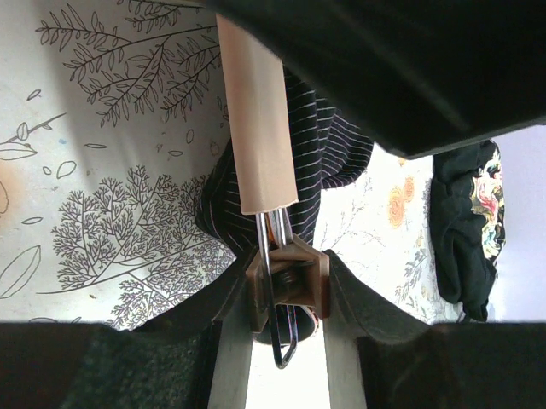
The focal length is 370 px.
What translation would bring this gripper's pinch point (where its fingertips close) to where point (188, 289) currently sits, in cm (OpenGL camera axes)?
(-4.9, -2.2, -3.7)

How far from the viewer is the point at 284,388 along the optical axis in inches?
9.43

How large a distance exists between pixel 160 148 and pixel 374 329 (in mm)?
137

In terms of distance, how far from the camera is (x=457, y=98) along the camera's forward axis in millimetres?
73

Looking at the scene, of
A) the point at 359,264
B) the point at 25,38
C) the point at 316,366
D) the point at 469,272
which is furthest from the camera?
the point at 469,272

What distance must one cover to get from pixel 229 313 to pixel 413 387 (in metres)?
0.05

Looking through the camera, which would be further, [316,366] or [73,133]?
[316,366]

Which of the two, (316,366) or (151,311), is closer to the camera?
(151,311)

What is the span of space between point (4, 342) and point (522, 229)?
2.715 ft

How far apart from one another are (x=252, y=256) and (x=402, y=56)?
0.274 ft

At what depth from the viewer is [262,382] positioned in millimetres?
224

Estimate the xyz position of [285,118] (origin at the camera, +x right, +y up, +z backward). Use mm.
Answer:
(4, 29, -124)

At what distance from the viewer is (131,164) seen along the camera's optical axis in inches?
6.49

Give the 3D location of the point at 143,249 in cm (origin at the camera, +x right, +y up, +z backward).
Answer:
(-5.8, -2.0, -16.9)

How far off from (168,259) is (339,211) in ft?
0.51

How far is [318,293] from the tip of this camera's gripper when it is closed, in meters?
0.03

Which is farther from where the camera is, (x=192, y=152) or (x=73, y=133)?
(x=192, y=152)

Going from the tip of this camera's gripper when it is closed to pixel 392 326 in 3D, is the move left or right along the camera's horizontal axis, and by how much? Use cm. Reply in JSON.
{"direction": "right", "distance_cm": 1.7}

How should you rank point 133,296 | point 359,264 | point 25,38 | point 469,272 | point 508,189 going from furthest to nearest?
point 508,189, point 469,272, point 359,264, point 133,296, point 25,38

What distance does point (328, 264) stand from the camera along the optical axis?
0.12 meters

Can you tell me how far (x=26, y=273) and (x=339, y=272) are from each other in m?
0.11

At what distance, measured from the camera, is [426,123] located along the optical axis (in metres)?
0.09

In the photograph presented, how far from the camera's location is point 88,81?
151 millimetres

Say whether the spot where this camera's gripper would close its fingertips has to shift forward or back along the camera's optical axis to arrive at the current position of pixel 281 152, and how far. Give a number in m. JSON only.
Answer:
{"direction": "back", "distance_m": 0.028}

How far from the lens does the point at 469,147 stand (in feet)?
1.50

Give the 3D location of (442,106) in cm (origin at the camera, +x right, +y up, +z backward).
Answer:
(3.6, 2.1, -7.6)

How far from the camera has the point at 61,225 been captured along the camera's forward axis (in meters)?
0.14
